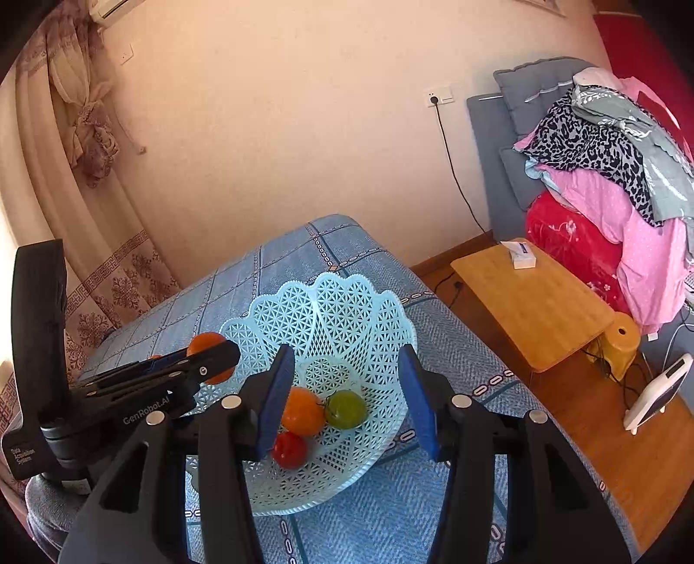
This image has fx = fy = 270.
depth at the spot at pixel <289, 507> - 0.10 meters
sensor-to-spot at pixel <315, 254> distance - 0.43 meters
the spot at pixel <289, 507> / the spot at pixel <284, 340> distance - 0.19 meters
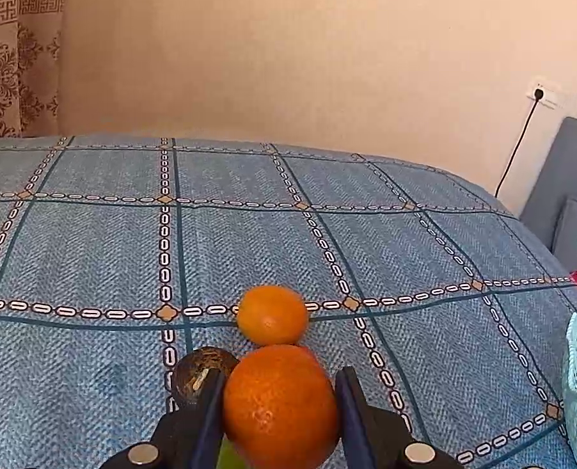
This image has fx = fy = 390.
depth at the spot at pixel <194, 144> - 0.45 meters
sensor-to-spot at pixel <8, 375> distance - 0.16 meters
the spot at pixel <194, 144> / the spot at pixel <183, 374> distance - 0.33 meters
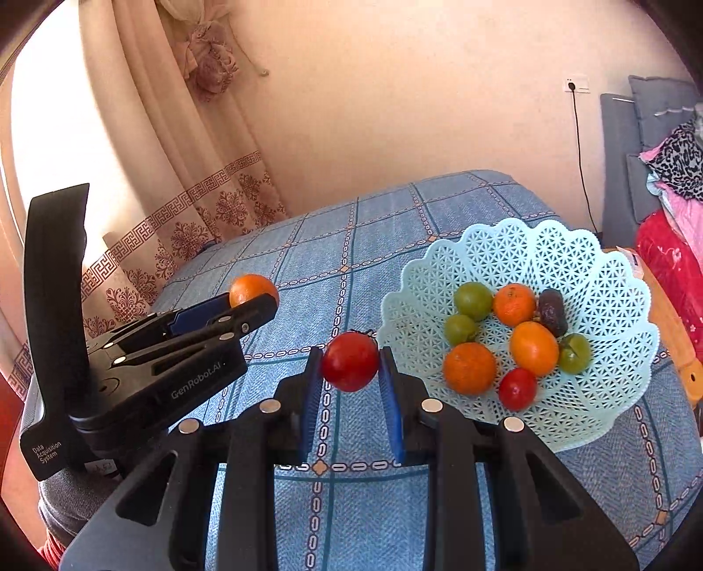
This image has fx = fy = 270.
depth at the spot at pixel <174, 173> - 0.63 meters
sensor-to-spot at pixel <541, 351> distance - 0.14 meters
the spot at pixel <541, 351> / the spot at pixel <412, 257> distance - 0.21 meters
